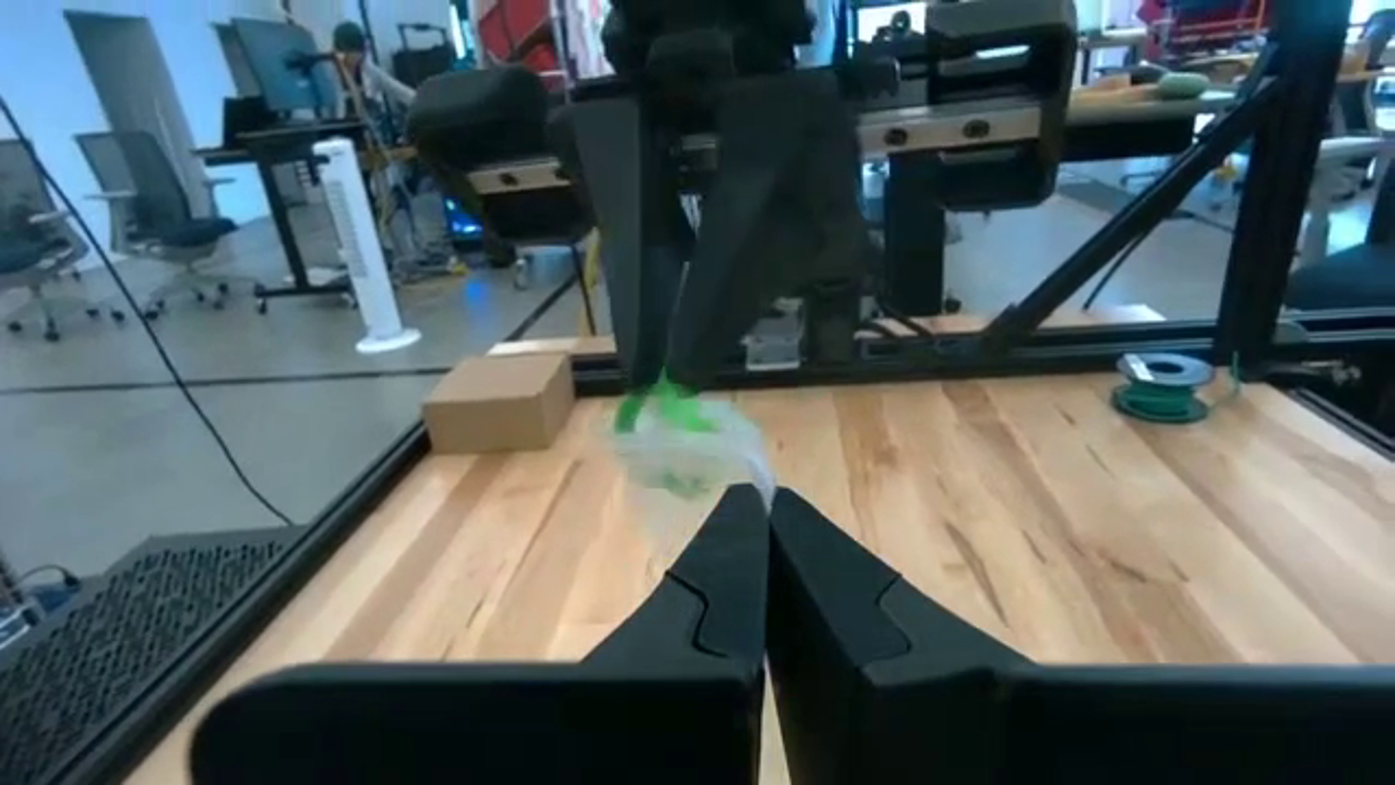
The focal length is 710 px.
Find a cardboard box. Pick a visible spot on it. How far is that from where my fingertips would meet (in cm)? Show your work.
Where the fingertips would meet: at (768, 523), depth: about 11.0 cm
Cardboard box: at (495, 411), depth: about 59.8 cm
Forward = object depth - fingertip depth = 59.8 - 11.0 = 48.8 cm
Right of the fingertips: about -18.6 cm
Down from the fingertips: about -0.9 cm
Total distance = sqrt(forward^2 + right^2 + down^2) = sqrt(48.8^2 + (-18.6)^2 + (-0.9)^2) = 52.2 cm
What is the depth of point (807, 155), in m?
0.18
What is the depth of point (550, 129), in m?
0.20
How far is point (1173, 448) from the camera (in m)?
0.51
